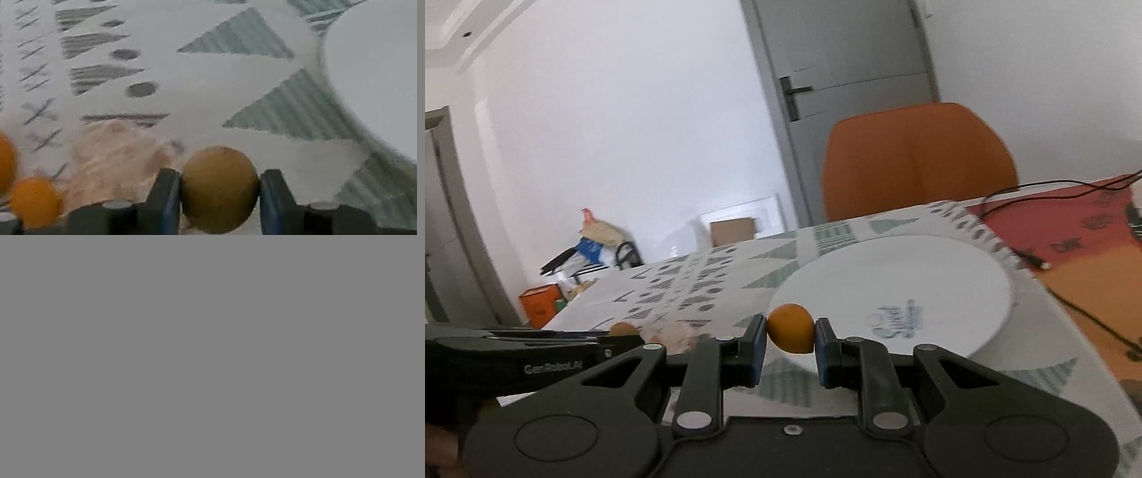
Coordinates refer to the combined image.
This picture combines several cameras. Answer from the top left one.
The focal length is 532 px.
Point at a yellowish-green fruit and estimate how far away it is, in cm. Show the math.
Location: (219, 189)
Edges: (220, 146), (220, 233)
Span in pixels = 233 − 146 = 87 px
Real span ≈ 2.4 cm
Depth = focal length × real span / span in pixels = 532 × 2.4 / 87 = 14.7 cm
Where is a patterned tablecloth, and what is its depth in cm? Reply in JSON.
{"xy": [100, 37], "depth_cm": 37.9}
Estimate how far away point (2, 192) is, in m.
0.253
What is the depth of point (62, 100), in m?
0.309
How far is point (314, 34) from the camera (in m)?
0.390
